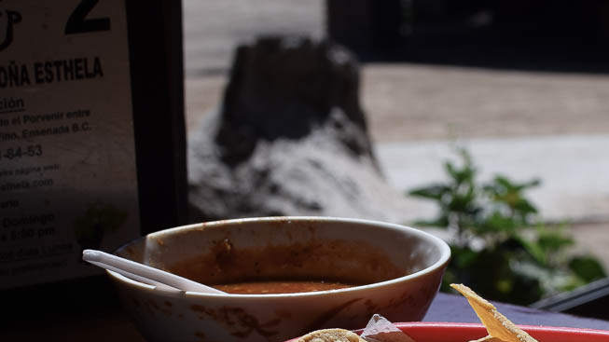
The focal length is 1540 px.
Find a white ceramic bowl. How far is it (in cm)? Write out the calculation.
Position in the image: (286, 314)
Edges: (131, 317), (449, 254)
Apparent span = sqrt((449 - 131)^2 + (317 - 254)^2) = 324 px
True span: about 12.7 cm
Depth = focal length * true span / apparent span = 1540 * 12.7 / 324 = 60.4 cm
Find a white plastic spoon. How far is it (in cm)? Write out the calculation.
Position in the image: (145, 273)
Edges: (83, 254), (225, 294)
Apparent span = sqrt((225 - 83)^2 + (294 - 254)^2) = 148 px
True span: about 5.6 cm
Depth = focal length * true span / apparent span = 1540 * 5.6 / 148 = 58.3 cm
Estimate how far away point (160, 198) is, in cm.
72.8
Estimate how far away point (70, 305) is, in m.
0.707
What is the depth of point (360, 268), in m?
0.667
